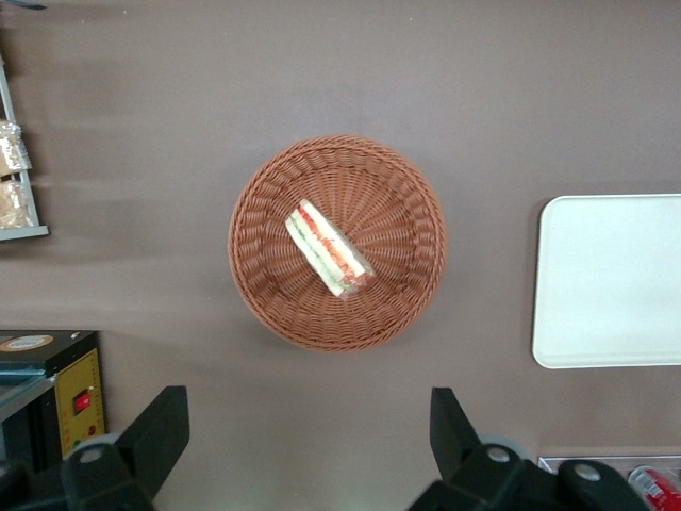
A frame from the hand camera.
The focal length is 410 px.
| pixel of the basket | (267, 280) |
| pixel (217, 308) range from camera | 62 cm |
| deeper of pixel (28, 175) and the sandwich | pixel (28, 175) |
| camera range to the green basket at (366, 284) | no green basket in this image |
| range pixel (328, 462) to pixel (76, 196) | 56 cm |
